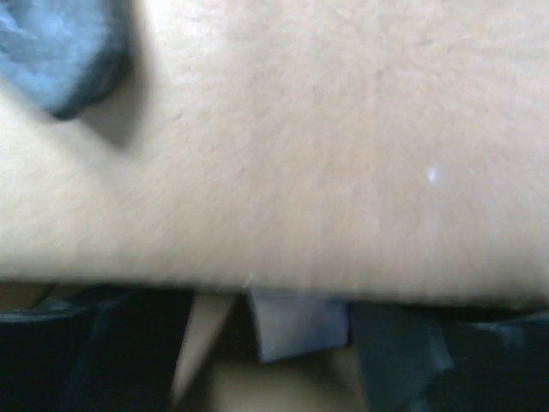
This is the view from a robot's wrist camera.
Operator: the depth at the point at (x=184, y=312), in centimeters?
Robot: around 12.2cm
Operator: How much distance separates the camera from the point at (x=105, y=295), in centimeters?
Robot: around 8.3cm
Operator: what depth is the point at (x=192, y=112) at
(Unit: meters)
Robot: around 0.042m
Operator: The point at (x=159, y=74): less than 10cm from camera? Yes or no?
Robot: yes
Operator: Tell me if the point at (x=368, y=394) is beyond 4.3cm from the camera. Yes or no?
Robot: yes
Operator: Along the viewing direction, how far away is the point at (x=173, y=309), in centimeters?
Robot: around 11.0cm
